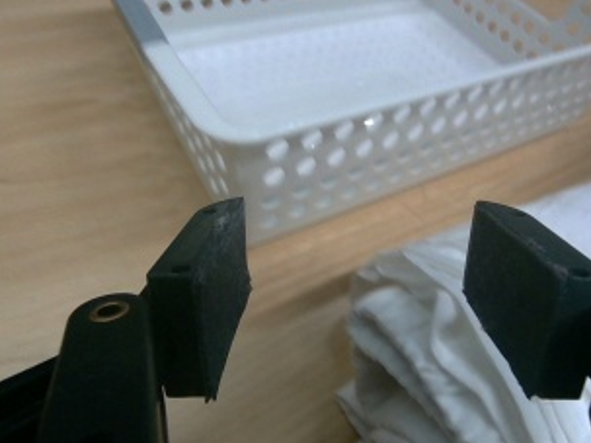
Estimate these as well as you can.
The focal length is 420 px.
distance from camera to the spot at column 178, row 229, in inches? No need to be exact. 8 inches
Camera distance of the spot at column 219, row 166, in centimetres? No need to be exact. 17 centimetres
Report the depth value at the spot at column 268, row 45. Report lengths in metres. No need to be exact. 0.32 metres
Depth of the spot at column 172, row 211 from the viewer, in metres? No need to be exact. 0.22 metres
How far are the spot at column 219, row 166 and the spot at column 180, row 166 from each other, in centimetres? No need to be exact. 8 centimetres
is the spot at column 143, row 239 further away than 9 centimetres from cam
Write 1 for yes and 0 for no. 1
